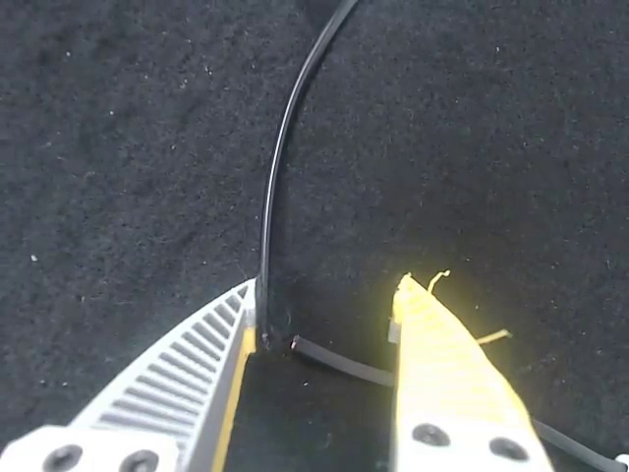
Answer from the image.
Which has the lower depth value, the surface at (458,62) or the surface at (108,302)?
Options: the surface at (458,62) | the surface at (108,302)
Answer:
the surface at (108,302)
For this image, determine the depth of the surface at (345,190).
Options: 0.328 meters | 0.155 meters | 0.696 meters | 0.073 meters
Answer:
0.155 meters
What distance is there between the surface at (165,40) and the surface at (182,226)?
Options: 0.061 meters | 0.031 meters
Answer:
0.061 meters
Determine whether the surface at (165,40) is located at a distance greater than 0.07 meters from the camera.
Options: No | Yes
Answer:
Yes
